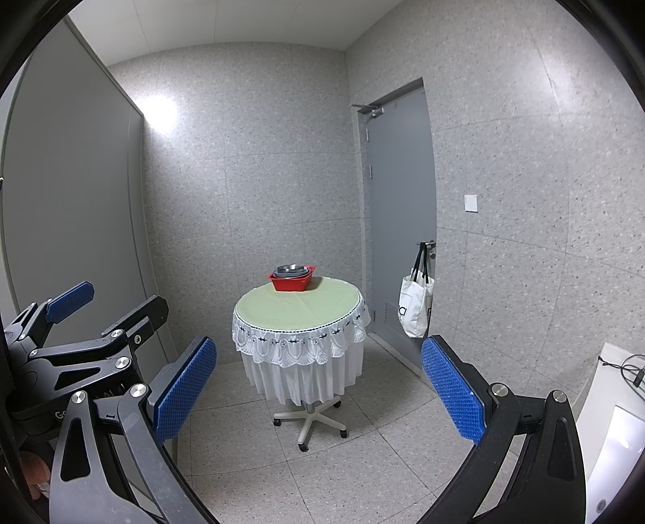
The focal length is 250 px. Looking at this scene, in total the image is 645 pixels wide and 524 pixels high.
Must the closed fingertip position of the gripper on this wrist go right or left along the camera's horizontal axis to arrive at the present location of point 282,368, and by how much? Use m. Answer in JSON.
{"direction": "left", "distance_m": 0.150}

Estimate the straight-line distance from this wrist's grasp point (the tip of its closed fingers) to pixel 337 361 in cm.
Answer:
87.8

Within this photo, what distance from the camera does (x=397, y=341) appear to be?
2064 mm

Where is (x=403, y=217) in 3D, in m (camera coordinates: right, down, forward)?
(0.619, -0.375, 1.730)

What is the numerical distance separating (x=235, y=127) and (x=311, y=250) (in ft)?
4.086

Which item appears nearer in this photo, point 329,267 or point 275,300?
point 275,300

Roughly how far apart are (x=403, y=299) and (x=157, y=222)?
1949 mm

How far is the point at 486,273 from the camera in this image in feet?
3.465

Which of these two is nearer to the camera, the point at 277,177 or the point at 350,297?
the point at 350,297

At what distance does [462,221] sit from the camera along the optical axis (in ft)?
3.802

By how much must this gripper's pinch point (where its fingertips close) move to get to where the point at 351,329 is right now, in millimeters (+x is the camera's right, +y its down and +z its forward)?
(123, 212, 836)

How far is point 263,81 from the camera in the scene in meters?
1.587

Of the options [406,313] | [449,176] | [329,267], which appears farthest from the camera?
[329,267]

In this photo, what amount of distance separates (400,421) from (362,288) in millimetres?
1353

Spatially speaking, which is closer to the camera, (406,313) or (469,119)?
(469,119)

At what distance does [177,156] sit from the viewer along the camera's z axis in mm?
1532

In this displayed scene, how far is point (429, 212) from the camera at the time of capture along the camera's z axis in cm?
145.9

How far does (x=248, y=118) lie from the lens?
5.418 ft

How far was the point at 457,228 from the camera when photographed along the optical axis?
1.206 metres

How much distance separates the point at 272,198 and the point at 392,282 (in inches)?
47.93

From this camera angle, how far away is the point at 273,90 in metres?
1.647

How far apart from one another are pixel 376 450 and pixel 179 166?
7.941ft

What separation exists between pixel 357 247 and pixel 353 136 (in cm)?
105.2

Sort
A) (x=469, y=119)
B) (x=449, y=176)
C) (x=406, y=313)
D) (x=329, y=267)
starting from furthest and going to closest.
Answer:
(x=329, y=267)
(x=406, y=313)
(x=449, y=176)
(x=469, y=119)

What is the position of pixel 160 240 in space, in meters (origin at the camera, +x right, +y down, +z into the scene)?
(-1.272, -0.215, 1.652)

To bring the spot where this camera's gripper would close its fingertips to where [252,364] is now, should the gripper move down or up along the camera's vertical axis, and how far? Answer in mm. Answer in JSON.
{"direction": "down", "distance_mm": 391}

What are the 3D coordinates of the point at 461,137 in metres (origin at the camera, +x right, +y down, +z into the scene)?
(0.748, -0.691, 1.013)
